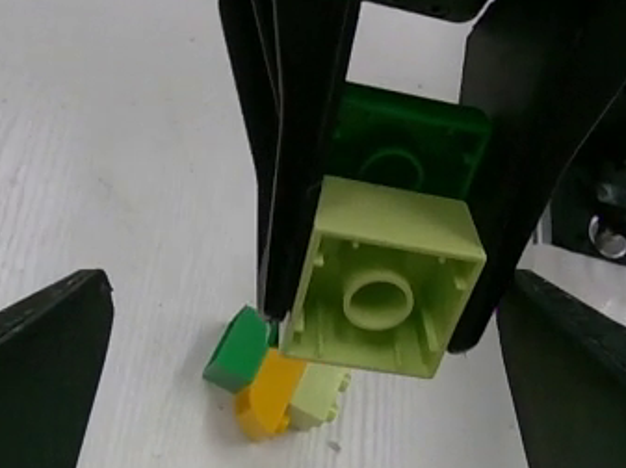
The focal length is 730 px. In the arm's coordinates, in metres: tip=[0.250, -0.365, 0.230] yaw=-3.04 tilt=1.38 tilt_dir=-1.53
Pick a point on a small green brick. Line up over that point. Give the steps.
Small green brick: at (236, 361)
Spot straight below the gripper: (298, 284)
Error right in the image ≈ 0.025 m, ignoring height (the point only appears left of the landing spot because of the viewpoint)
Error up in the image ≈ 0.034 m, ignoring height (the point only appears below the landing spot because of the viewpoint)
Image right, in the arm's axes = (cos(yaw), sin(yaw)) = (cos(-3.04), sin(-3.04)) = (-0.995, -0.101)
Image up, in the arm's axes = (-sin(yaw), cos(yaw)) = (0.101, -0.995)
Move = error right · image right + error up · image up = 0.025 · (-0.995, -0.101) + 0.034 · (0.101, -0.995) = (-0.021, -0.036) m
Target = tip + move = (0.250, -0.365) + (-0.021, -0.036) = (0.229, -0.401) m
Distance to move = √((-0.021)² + (-0.036)²) = 0.042 m
Lined up to begin with (within 0.02 m)? 0.042 ≥ 0.02, so no
